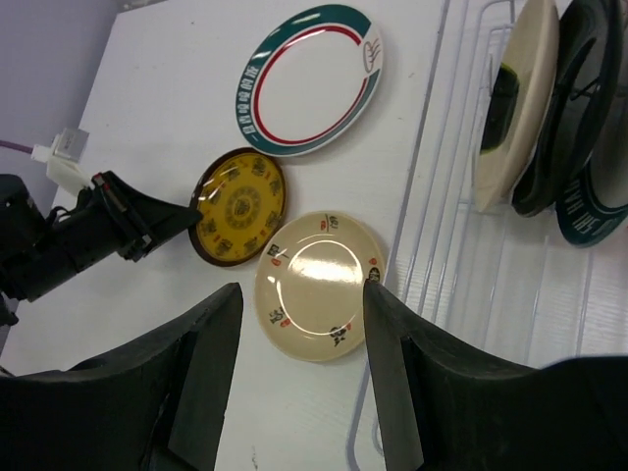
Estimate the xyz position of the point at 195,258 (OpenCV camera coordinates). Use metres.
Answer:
(-0.155, 0.026, 0.501)

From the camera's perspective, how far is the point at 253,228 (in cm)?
46.3

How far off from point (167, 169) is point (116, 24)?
1.382ft

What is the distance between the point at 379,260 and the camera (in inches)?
14.46

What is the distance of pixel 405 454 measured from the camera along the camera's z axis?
0.252 feet

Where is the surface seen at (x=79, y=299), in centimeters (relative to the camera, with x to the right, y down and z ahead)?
(-37.1, 9.7, 60.4)

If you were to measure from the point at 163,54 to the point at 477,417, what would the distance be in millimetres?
750

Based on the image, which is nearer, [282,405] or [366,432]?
[366,432]

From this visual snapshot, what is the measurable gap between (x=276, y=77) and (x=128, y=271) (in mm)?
345

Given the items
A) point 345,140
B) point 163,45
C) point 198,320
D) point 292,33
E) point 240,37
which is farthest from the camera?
point 163,45

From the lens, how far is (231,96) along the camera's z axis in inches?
21.43

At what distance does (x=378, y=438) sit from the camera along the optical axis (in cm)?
34.1

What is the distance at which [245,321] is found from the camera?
439 mm

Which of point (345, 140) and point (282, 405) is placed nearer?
point (282, 405)

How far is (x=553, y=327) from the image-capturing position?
297mm

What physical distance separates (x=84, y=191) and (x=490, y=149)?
1.335 ft

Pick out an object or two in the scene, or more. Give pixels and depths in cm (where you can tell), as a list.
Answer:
- standing cream plate (520, 98)
- black plate (574, 98): 21.1 cm

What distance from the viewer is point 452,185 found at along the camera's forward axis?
36.2cm
